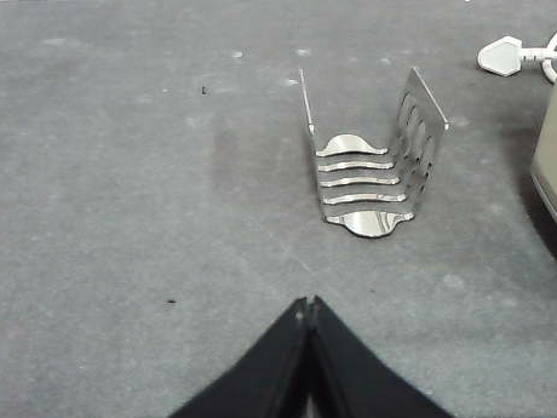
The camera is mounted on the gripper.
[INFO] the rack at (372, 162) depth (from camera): 370 millimeters
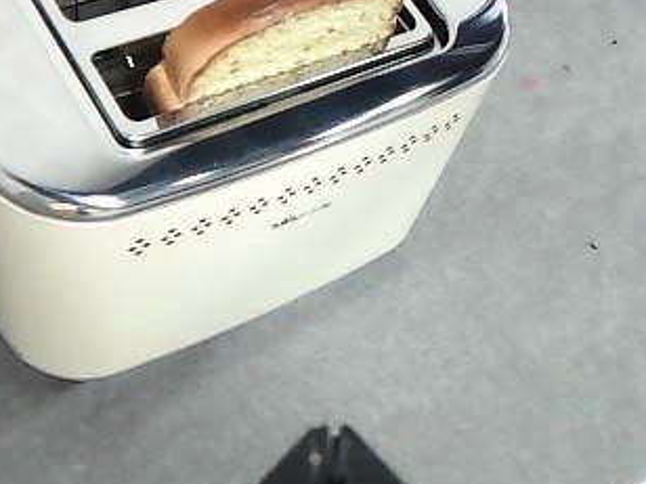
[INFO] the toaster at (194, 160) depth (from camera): 353 millimeters
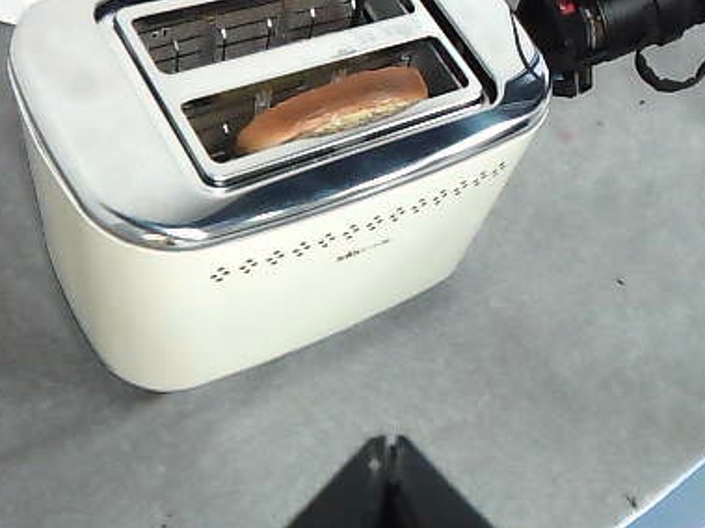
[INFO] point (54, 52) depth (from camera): 374 millimeters
